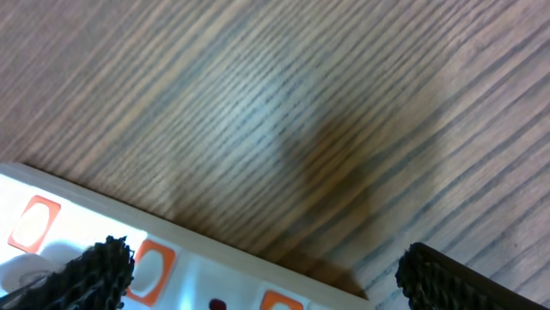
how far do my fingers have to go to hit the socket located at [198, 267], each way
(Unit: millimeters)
left: 29, down: 15 and forward: 9
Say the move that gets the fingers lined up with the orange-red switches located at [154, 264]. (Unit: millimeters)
left: 47 and down: 14
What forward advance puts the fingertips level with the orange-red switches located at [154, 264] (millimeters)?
10
